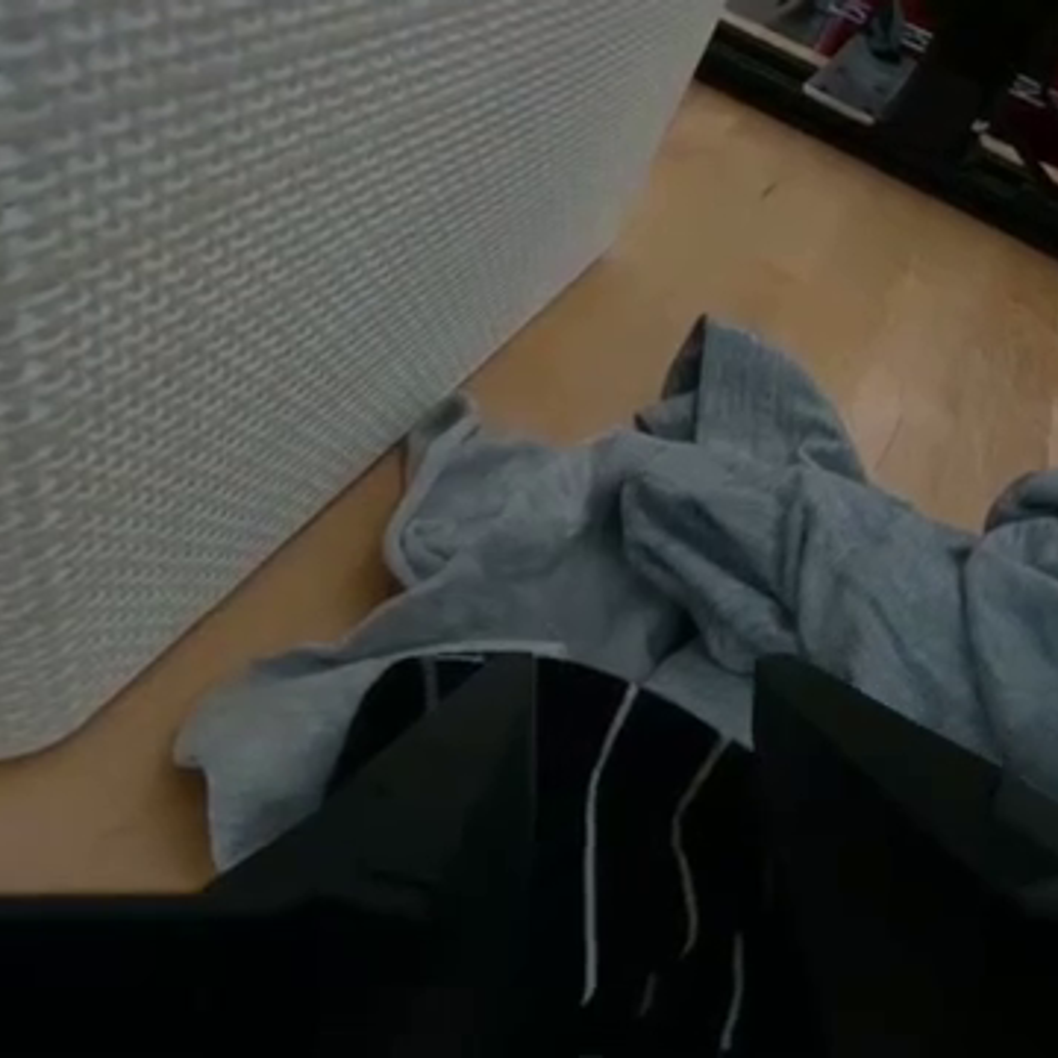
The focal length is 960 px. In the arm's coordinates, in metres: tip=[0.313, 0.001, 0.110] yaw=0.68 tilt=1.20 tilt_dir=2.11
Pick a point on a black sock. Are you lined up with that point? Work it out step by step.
Black sock: pixel (645, 794)
Spot straight below the gripper: (423, 1040)
Offset right in the image ≈ 0.031 m
Offset up in the image ≈ 0.037 m
Image right, in the arm's axes = (cos(yaw), sin(yaw)) = (cos(0.68), sin(0.68)) = (0.778, 0.629)
Image up, in the arm's axes = (-sin(yaw), cos(yaw)) = (-0.629, 0.778)
Move = offset right × image right + offset up × image up = 0.031 × (0.778, 0.629) + 0.037 × (-0.629, 0.778) = (0.001, 0.048) m
Goal = tip + move = (0.313, 0.001) + (0.001, 0.048) = (0.314, 0.049) m
Length of the move = √(0.001² + 0.048²) = 0.048 m
Lined up (within 0.02 m)? 0.048 ≥ 0.02, so no
